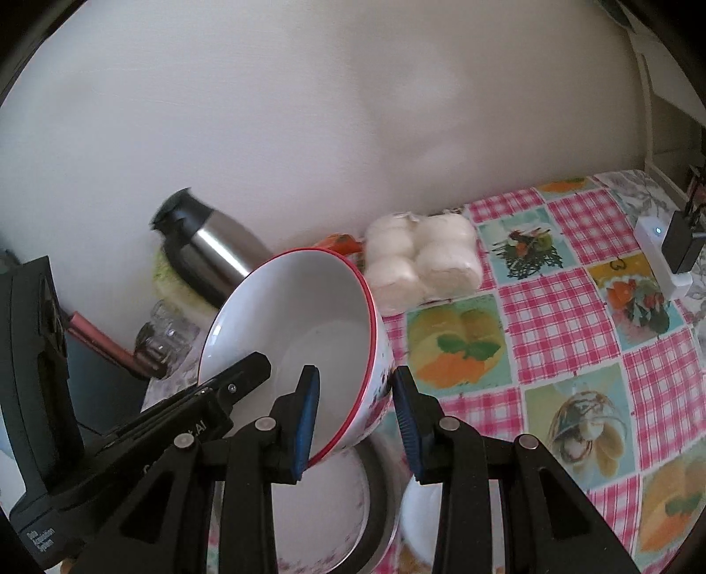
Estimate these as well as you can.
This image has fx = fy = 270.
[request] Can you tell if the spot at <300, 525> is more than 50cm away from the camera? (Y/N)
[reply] N
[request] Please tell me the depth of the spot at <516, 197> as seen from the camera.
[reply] 35cm
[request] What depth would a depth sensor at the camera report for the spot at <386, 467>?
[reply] 19cm
